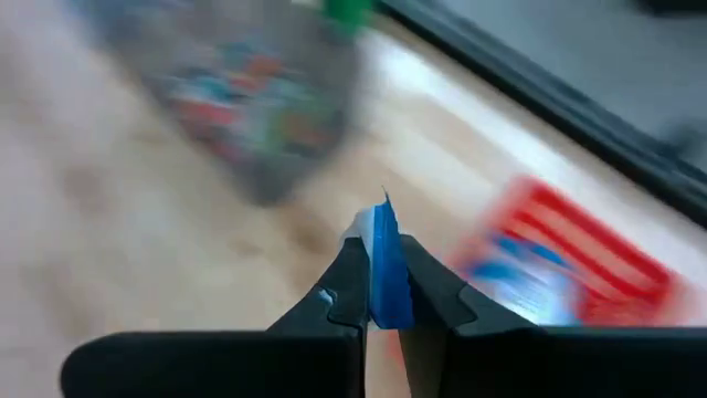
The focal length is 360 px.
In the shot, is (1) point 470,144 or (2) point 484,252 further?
(1) point 470,144

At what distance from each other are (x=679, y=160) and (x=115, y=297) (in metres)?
0.467

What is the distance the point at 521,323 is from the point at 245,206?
26.1 cm

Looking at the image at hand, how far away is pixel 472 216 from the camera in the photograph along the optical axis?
11.65 inches

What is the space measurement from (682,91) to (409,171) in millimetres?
308

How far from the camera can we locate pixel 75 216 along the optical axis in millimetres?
286

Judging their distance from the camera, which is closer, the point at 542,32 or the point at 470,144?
the point at 470,144

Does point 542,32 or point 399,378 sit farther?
point 542,32

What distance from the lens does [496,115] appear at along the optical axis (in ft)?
1.125

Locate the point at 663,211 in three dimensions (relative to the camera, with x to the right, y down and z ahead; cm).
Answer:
(26.2, 1.3, 29.9)

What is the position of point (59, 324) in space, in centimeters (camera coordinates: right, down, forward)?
(-20.5, 9.0, 24.9)

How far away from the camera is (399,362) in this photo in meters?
0.245

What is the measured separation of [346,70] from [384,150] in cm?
9.9

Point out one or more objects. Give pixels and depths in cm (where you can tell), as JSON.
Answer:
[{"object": "blue-and-white mini bar", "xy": [386, 249], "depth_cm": 9.1}, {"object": "wrapper", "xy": [386, 216]}]

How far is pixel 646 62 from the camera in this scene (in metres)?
0.387

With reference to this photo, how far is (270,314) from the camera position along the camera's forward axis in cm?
25.7

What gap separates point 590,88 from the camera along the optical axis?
0.359m

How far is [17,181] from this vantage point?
0.298 metres
